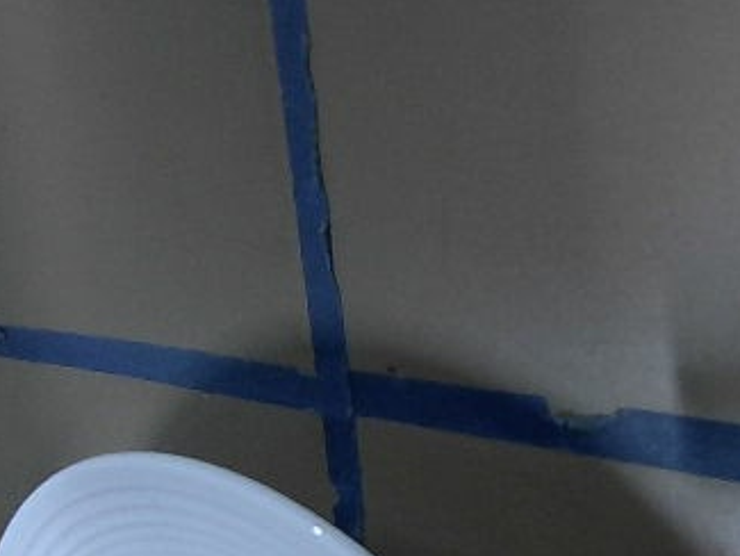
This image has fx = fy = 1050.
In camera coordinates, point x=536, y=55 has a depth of 17.1 centimetres.
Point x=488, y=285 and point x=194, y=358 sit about 9.3 centimetres from each other.
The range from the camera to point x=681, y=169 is 15.7 centimetres.
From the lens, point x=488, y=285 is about 18.8 centimetres away.
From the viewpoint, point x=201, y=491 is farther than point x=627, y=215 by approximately 4.0 centimetres.
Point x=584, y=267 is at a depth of 17.3 centimetres.
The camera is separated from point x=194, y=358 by 25.4 centimetres.
